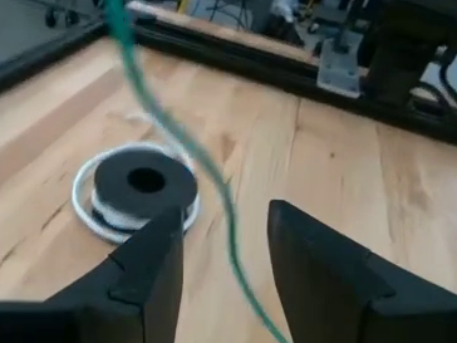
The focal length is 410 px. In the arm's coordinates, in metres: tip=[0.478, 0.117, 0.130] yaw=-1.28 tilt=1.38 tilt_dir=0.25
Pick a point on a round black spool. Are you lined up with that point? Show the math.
Round black spool: pixel (146, 184)
Where the gripper would land if it went straight down: below the image
Gap right in the image ≈ -0.021 m
Gap up in the image ≈ 0.140 m
Image right, in the arm's axes = (cos(yaw), sin(yaw)) = (cos(-1.28), sin(-1.28)) = (0.287, -0.958)
Image up, in the arm's axes = (-sin(yaw), cos(yaw)) = (0.958, 0.287)
Move = gap right · image right + gap up · image up = -0.021 · (0.287, -0.958) + 0.140 · (0.958, 0.287) = (0.128, 0.060) m
New position = tip + move = (0.478, 0.117) + (0.128, 0.060) = (0.606, 0.177) m
Length of the move = √(0.128² + 0.060²) = 0.141 m
Lined up (within 0.02 m)? 0.141 ≥ 0.02, so no
